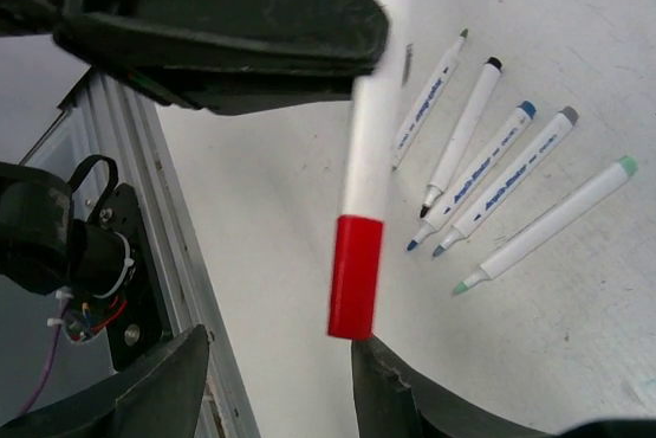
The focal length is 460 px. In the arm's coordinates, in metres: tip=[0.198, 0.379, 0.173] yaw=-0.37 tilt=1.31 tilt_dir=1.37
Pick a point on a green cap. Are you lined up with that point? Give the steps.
Green cap: pixel (630, 165)
Where the gripper would land if lowered vertically: (427, 397)
Offset right in the image: about 0.123 m
Offset up in the image: about 0.108 m
Image right, in the arm's axes = (cos(yaw), sin(yaw)) = (cos(-0.37), sin(-0.37)) = (0.932, -0.362)
Image up, in the arm's axes = (-sin(yaw), cos(yaw)) = (0.362, 0.932)
Move = offset right * image right + offset up * image up = 0.123 * (0.932, -0.362) + 0.108 * (0.362, 0.932) = (0.154, 0.056) m
New position = tip + move = (0.198, 0.379) + (0.154, 0.056) = (0.352, 0.435) m
Distance to move = sqrt(0.154^2 + 0.056^2) = 0.164 m
Lined up (within 0.02 m)? 0.164 >= 0.02, so no
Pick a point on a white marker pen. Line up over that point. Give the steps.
White marker pen: pixel (465, 129)
Where the gripper would land if lowered vertically: (427, 397)
Offset right in the image: about 0.047 m
Offset up in the image: about 0.161 m
Image right, in the arm's axes = (cos(yaw), sin(yaw)) = (cos(-0.37), sin(-0.37)) = (0.932, -0.362)
Image up, in the arm's axes = (-sin(yaw), cos(yaw)) = (0.362, 0.932)
Move = offset right * image right + offset up * image up = 0.047 * (0.932, -0.362) + 0.161 * (0.362, 0.932) = (0.102, 0.133) m
New position = tip + move = (0.198, 0.379) + (0.102, 0.133) = (0.300, 0.512) m
Distance to move = sqrt(0.102^2 + 0.133^2) = 0.168 m
Lined up already (within 0.02 m)? 0.168 >= 0.02, so no
